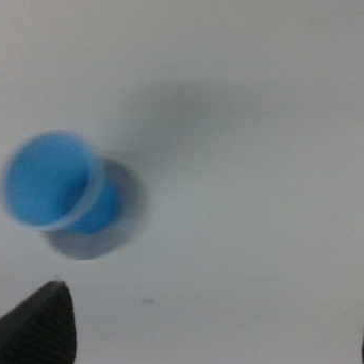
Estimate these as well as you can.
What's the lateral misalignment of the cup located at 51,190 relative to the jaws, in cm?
11.4 cm to the left.
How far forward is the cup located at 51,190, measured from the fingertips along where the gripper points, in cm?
24.2 cm.
